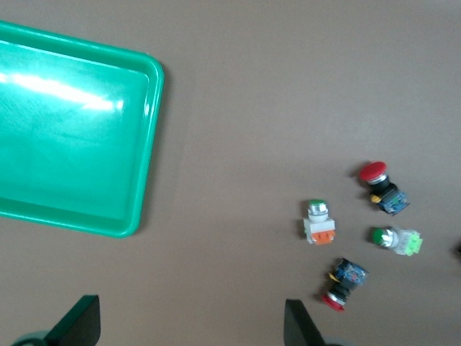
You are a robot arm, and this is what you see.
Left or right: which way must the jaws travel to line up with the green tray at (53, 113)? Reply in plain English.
To center on the green tray at (53, 113), the arm must translate left.
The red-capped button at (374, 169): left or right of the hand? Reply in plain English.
Measured against the claw, the red-capped button at (374, 169) lies right.
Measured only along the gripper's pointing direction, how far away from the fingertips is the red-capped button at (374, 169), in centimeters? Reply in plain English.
Looking down the gripper's axis, the fingertips are behind the red-capped button at (374, 169) by 29.2 centimeters.
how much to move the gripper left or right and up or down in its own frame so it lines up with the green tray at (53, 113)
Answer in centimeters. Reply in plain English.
Aligning the claw with the green tray at (53, 113) in the end effector's frame takes 20.8 centimeters left and 15.5 centimeters up.
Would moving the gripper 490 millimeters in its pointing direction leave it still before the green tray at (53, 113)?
No
